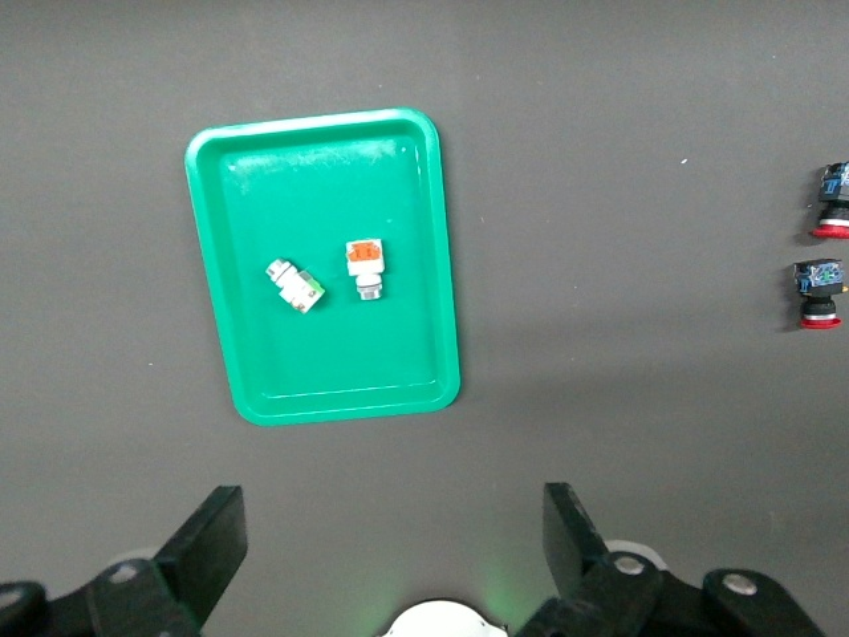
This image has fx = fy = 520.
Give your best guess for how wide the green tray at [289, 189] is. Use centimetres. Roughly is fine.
26
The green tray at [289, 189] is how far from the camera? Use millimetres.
561
